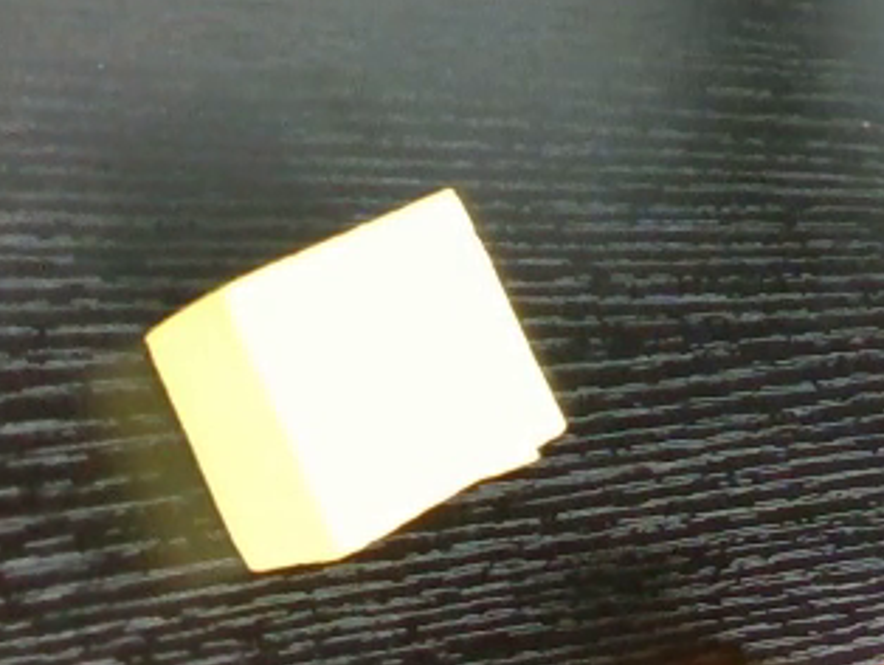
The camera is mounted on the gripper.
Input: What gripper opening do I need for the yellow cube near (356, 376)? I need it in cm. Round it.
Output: 5
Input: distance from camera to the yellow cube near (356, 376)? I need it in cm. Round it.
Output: 22
